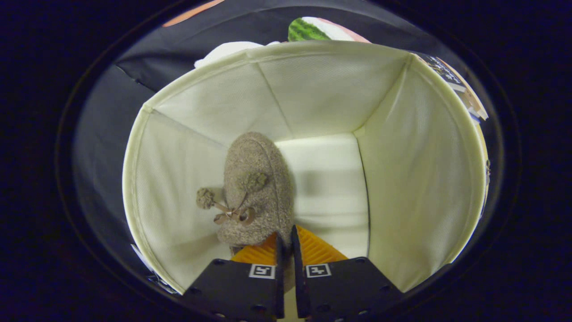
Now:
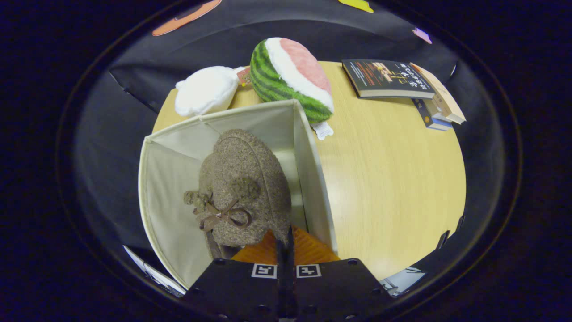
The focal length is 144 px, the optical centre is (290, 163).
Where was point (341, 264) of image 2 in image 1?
on the gripper
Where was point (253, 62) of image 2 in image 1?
[295, 34]
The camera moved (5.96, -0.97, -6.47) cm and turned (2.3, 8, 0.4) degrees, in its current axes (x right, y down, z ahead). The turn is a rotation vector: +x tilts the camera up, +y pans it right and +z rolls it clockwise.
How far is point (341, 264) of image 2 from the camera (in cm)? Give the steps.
Match in image 1: it moves with the camera, so can't triangulate
Estimated depth ≈ 5.7 cm
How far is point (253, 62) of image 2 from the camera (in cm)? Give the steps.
Match in image 1: (295, 34)
Lens distortion: too large to triangulate
Estimated depth ≈ 20.7 cm
